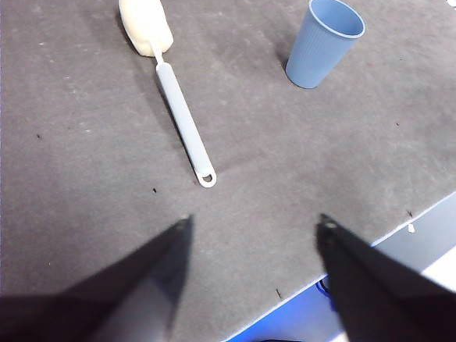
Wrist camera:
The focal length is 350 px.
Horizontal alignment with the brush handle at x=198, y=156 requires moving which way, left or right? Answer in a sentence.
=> To reach the brush handle at x=198, y=156, the hand has to go left.
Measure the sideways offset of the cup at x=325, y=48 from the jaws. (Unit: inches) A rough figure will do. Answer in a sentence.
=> The lateral shift required before the jaws line up with the cup at x=325, y=48 is 3 in right.
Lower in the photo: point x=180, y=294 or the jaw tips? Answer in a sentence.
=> In the photo, point x=180, y=294 appears lower than the jaw tips.
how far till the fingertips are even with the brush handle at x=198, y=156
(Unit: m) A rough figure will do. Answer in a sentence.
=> Only counting the approach direction, the brush handle at x=198, y=156 is forward of the fingertip plane by 0.24 m.
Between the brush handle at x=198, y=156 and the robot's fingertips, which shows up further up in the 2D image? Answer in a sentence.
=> The brush handle at x=198, y=156 is further up in the 2D image.
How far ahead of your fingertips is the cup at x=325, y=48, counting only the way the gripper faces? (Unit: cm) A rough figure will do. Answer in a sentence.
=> Depth-wise, along the approach, the cup at x=325, y=48 lies in front of the fingers by 36 cm.
